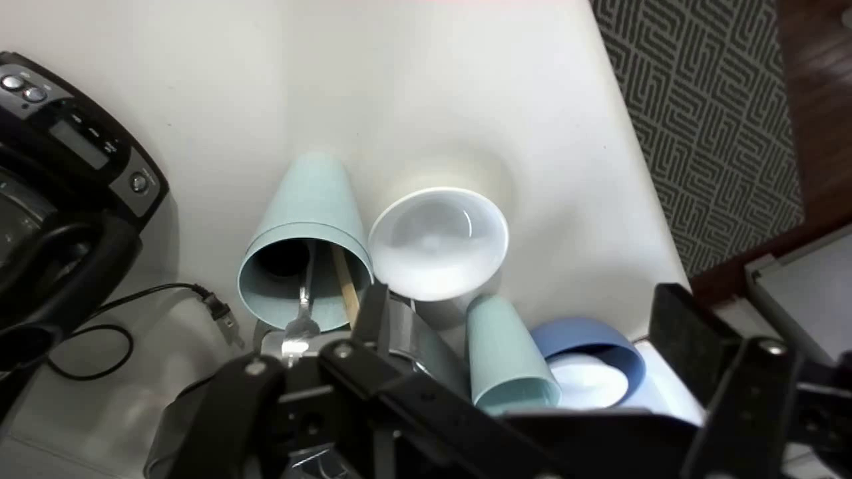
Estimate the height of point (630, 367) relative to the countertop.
Its height is 0.054 meters.
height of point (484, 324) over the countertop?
Its height is 0.039 meters.
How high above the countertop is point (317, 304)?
It's 0.130 meters up.
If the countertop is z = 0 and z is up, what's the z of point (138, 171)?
It's 0.027 meters up.
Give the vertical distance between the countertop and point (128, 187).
It's 0.038 meters up.
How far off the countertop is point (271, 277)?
It's 0.106 meters up.
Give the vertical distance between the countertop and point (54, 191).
It's 0.056 meters up.
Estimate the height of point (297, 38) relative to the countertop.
Its height is 0.000 meters.
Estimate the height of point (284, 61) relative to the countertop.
Its height is 0.000 meters.
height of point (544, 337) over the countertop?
Its height is 0.022 meters.
